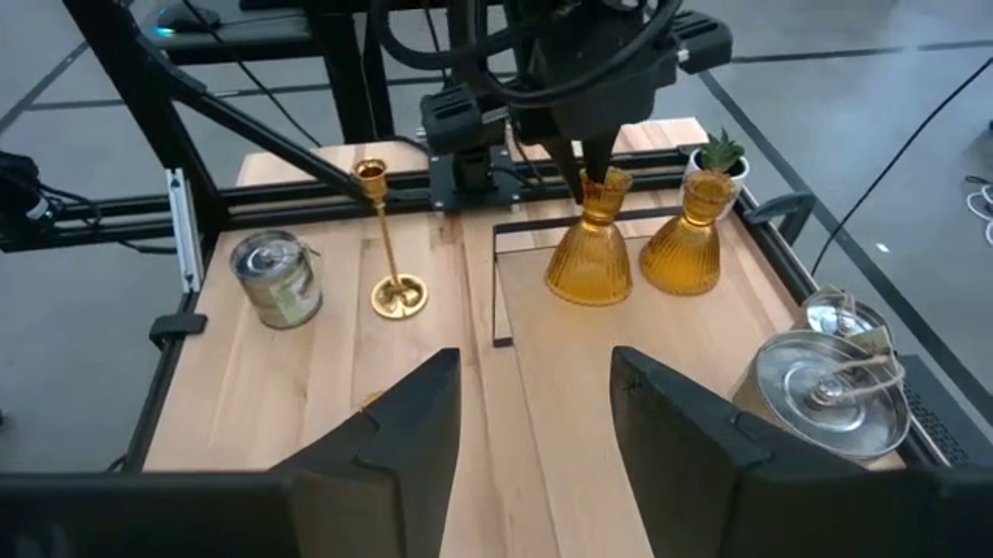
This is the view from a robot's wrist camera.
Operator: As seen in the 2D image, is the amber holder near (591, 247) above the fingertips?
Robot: Yes
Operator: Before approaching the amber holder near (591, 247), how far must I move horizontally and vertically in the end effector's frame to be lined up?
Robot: Right by 2.7 in, down by 2.3 in
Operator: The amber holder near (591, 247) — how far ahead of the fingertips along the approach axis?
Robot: ~11.4 in
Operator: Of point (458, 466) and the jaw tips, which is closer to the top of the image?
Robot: The jaw tips
